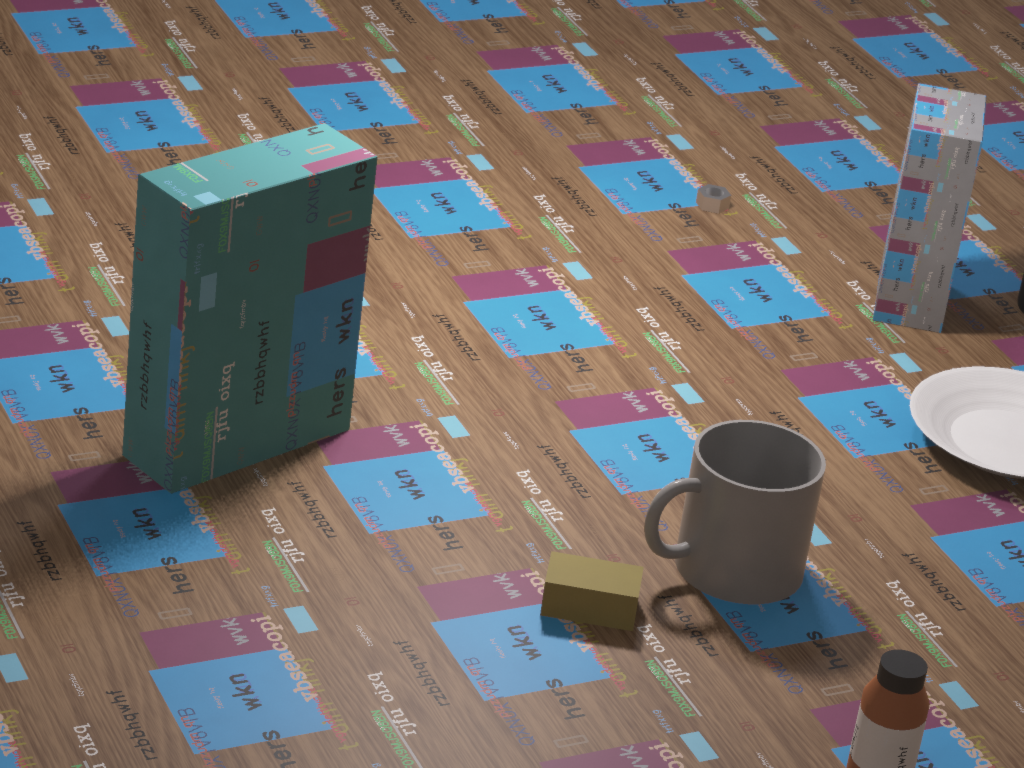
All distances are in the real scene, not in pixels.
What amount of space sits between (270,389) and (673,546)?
30.9 cm

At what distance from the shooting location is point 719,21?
291.0 cm

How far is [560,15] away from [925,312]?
631 mm

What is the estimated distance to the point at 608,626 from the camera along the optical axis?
2002 millimetres

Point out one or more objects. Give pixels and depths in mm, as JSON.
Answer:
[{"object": "mug", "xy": [743, 521], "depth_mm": 2011}, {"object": "bottle", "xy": [891, 714], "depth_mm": 1847}]

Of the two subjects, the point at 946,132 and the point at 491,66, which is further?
the point at 491,66

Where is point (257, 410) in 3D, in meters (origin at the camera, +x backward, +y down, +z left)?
(-2.100, 0.019, 0.181)

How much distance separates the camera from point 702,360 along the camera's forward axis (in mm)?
2329

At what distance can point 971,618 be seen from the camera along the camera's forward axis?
6.765 feet

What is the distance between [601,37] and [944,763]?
1.113 meters

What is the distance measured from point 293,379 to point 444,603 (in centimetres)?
21.7

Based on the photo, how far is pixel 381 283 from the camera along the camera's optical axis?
237.6 cm

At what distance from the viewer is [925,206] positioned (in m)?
2.359

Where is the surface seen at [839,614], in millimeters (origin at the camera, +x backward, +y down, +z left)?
(-2047, 160, -228)

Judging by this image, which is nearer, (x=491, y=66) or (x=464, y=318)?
(x=464, y=318)

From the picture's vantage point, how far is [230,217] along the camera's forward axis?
1.992m

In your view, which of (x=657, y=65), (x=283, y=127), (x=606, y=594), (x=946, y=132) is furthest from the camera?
(x=657, y=65)

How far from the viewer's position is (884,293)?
2.403 metres
